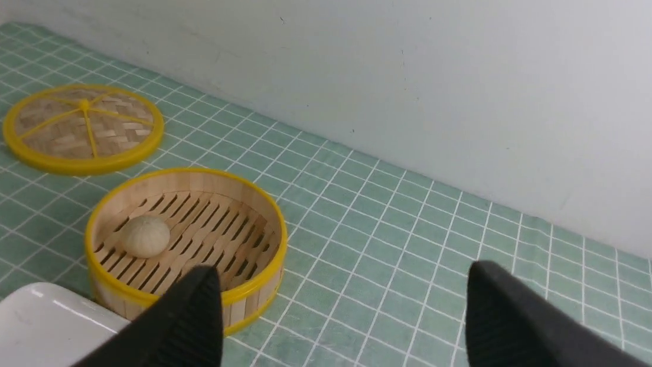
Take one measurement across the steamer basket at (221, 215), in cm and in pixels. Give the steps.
Real size ≈ 22.0 cm
Opposite edges: (85, 231), (283, 261)
Size in the image = √((283 - 85)² + (261 - 231)²) = 200 px
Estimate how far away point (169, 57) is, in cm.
99.5
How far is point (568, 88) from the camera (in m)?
0.731
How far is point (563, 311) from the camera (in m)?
0.700
